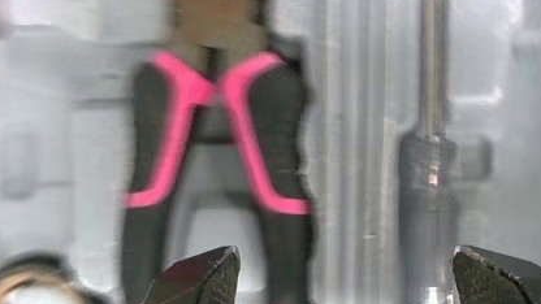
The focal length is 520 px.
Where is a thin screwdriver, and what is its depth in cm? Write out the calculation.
Location: (425, 153)
Edge pixels: (401, 151), (455, 151)
Size in pixels = 455 - 401 = 54 px
Physical size ≈ 1.6 cm
Distance from the camera = focal length × physical size / size in pixels = 520 × 1.6 / 54 = 15.4 cm
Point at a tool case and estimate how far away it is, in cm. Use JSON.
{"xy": [33, 50], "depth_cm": 15.5}
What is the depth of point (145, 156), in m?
0.151
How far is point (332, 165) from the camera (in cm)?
14.7
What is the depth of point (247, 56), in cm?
14.4
